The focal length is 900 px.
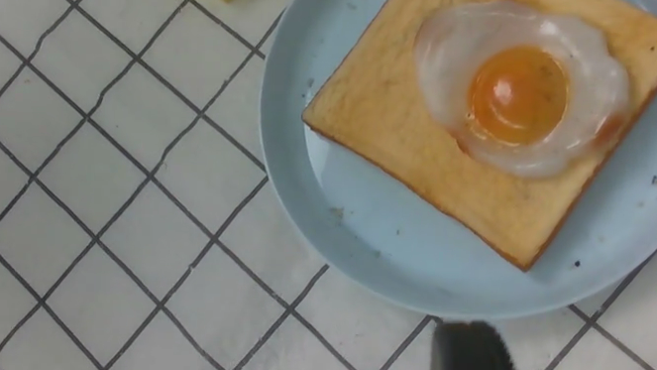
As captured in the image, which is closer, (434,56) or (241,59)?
(434,56)

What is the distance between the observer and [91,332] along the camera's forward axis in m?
0.42

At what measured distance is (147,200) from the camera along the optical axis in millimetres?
426

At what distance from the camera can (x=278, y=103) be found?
1.347 ft

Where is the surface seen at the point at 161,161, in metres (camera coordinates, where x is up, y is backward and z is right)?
(0.011, -0.429, -0.081)

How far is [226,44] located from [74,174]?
0.324 feet

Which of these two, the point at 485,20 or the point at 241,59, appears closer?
the point at 485,20

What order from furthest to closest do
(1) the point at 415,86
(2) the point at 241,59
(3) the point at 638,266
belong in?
(2) the point at 241,59, (1) the point at 415,86, (3) the point at 638,266

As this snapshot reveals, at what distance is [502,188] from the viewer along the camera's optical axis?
1.215 ft

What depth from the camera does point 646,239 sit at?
1.184ft

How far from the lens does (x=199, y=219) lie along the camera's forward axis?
1.368 feet

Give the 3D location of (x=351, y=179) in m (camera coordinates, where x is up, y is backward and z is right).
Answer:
(0.003, -0.404, 0.010)

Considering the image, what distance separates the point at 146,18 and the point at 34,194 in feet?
0.34

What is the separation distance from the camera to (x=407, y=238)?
39.2cm

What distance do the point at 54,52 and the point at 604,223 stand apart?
28.0 centimetres

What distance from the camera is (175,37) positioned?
1.451 feet

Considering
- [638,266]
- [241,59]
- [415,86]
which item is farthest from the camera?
[241,59]

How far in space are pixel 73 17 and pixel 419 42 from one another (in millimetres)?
187

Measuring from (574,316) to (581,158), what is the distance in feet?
0.21

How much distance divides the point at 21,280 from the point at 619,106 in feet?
0.93

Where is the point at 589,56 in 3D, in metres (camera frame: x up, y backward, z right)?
(0.051, -0.363, 0.103)

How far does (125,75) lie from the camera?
0.44 m
